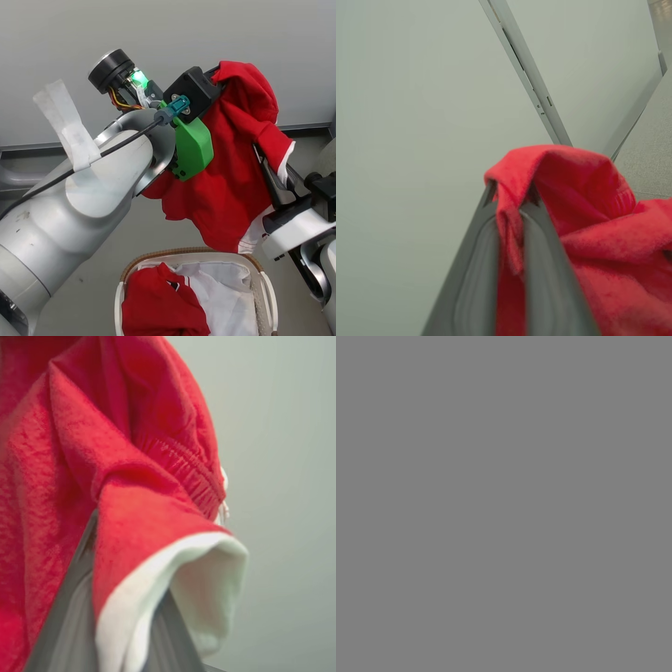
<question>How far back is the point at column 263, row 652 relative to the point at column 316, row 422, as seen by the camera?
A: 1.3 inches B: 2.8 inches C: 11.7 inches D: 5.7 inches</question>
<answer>D</answer>
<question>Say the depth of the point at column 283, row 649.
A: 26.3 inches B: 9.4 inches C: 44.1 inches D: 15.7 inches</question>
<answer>A</answer>
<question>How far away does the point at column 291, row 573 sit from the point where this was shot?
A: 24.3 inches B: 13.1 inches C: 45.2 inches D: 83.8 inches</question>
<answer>A</answer>
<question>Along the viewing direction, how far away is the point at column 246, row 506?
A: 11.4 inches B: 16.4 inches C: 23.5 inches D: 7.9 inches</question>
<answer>C</answer>
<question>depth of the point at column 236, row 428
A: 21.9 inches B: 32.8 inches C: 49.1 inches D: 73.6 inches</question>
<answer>A</answer>
